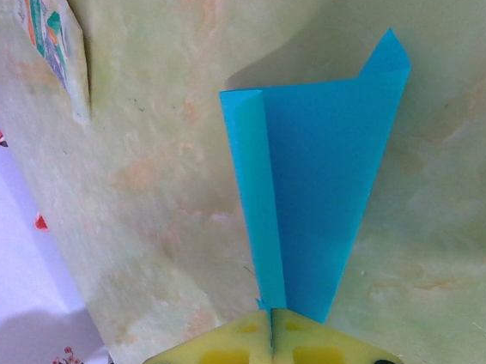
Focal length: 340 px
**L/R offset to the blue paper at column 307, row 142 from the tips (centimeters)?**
1.2 centimeters right

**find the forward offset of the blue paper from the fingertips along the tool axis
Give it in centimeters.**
~3.8 centimeters

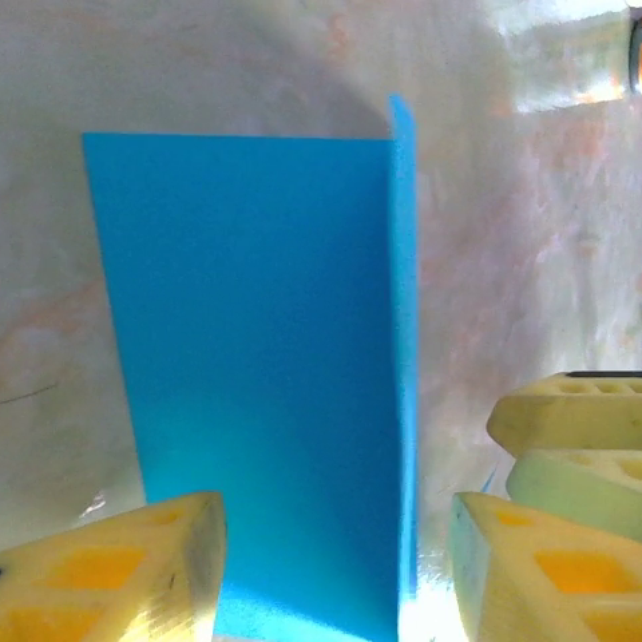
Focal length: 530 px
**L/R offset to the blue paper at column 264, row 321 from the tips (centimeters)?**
1.3 centimeters left

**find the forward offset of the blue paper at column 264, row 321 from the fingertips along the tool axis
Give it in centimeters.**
~1.2 centimeters

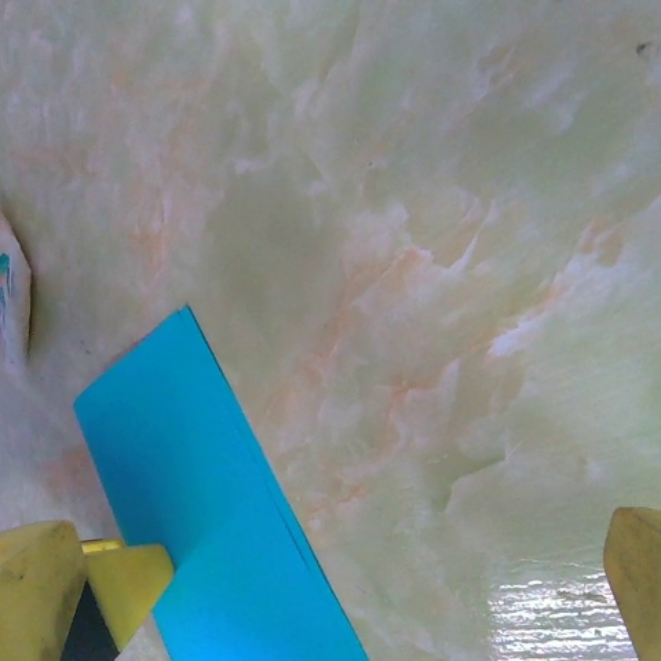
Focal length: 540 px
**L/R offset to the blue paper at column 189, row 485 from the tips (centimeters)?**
6.2 centimeters left

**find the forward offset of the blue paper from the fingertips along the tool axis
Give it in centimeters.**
~10.7 centimeters

